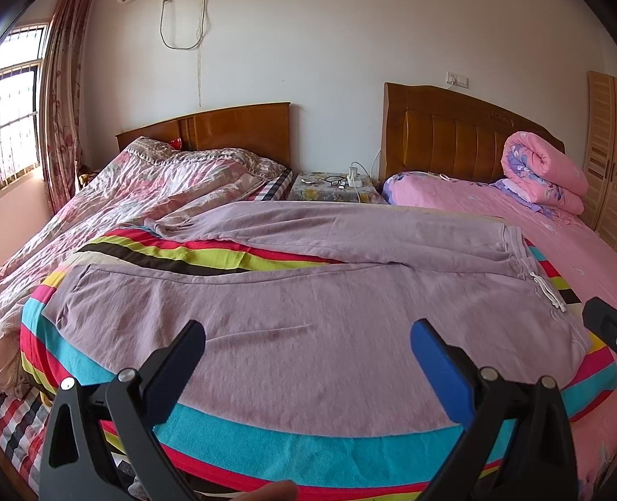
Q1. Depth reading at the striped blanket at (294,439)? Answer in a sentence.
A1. The striped blanket at (294,439) is at a depth of 0.18 m.

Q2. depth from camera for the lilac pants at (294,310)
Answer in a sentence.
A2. Relative to the camera, the lilac pants at (294,310) sit at a depth of 0.32 m.

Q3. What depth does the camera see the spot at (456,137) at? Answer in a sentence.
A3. The distance from the camera to the spot at (456,137) comes out to 1.28 m.

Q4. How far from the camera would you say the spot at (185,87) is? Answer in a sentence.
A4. From where the picture was taken, the spot at (185,87) is about 1.36 m away.

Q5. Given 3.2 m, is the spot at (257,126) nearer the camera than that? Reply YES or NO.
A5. YES

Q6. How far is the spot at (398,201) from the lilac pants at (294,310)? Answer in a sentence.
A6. The vector from the spot at (398,201) to the lilac pants at (294,310) has a length of 1.07 m.

